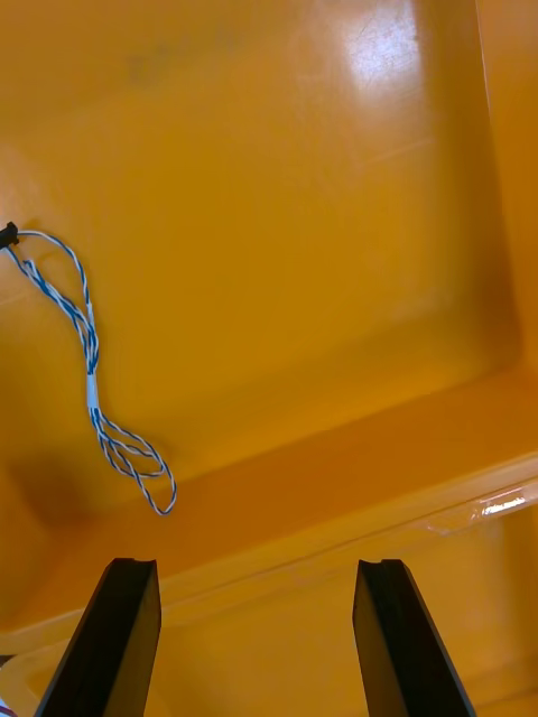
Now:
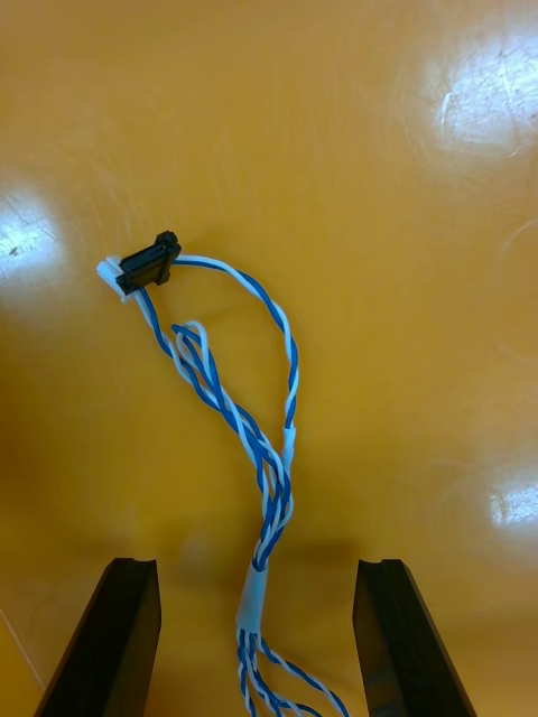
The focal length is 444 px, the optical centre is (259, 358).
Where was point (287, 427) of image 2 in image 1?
[87, 303]
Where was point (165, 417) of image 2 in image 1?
[31, 305]
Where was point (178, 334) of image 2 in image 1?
[26, 264]
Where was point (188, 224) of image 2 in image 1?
[23, 217]
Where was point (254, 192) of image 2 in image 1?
[48, 200]
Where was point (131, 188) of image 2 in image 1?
out of view
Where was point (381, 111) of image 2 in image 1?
[92, 161]
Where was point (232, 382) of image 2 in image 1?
[58, 285]
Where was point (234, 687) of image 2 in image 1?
[98, 446]
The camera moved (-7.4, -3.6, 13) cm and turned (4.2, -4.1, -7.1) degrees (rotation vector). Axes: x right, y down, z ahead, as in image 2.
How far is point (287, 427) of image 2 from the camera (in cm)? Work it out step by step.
Match in image 1: (87, 303)
Lens distortion: small
With the camera's turn undone = (87, 303) rotated by (-4.2, 4.1, 7.1) degrees = (130, 318)
Parallax in x = 130 - 287 = -157 px
Pixels from centre = 130 - 259 = -129 px
Depth = (focal length * move right - pixels from centre * move ahead) / parallax = (444 * (-7.4) - (-129) * 13) / (-157) = (-3285.6 - (-1677)) / (-157) = -1608.6 / (-157) = 10.2 cm
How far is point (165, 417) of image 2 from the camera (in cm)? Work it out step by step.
Match in image 1: (31, 305)
Lens distortion: small
With the camera's turn undone = (31, 305) rotated by (-4.2, 4.1, 7.1) degrees = (77, 314)
Parallax in y = 314 - 417 = -103 px
Pixels from centre = 314 - 358 = -44 px
Depth = (focal length * move down - pixels from centre * move ahead) / parallax = (444 * (-3.6) - (-44) * 13) / (-103) = (-1598.4 - (-572)) / (-103) = -1026.4 / (-103) = 10.0 cm
